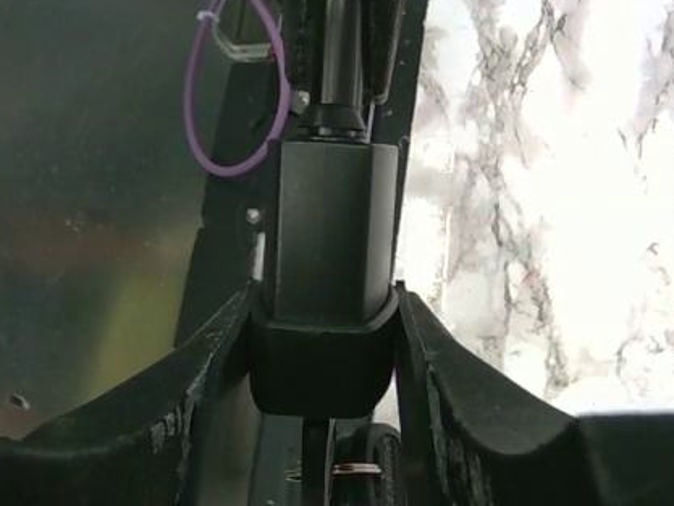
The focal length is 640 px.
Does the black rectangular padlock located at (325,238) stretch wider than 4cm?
No.
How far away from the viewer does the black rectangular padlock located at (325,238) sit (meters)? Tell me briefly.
The range from the camera to the black rectangular padlock located at (325,238) is 0.108m.
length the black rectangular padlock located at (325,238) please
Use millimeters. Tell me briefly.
From one end to the other, the black rectangular padlock located at (325,238) is roughly 49mm.
